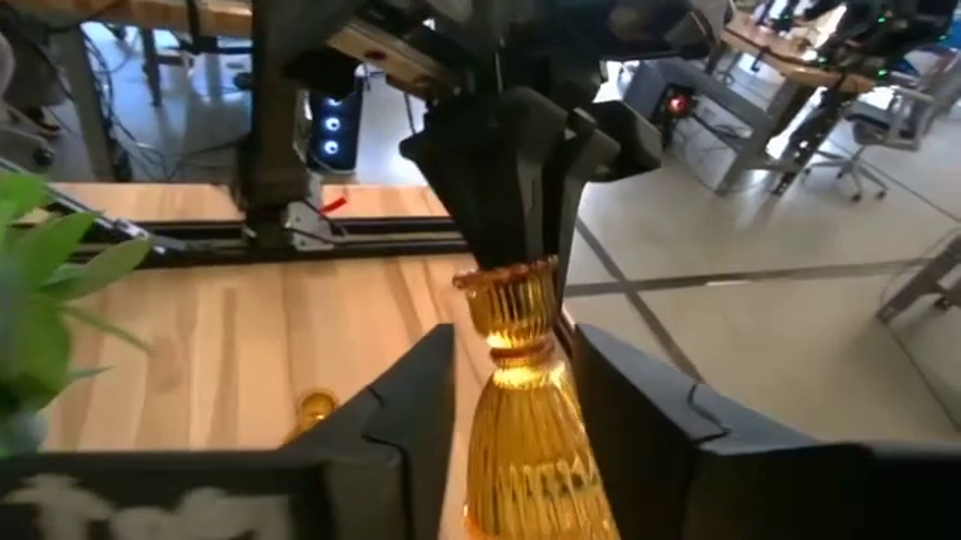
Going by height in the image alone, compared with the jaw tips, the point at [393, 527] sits lower.
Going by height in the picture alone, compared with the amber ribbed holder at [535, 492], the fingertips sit higher.
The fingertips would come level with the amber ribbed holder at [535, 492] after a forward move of 2.8 cm.
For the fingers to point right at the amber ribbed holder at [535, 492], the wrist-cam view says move down.
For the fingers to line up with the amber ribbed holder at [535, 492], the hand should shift 0.8 cm to the right.
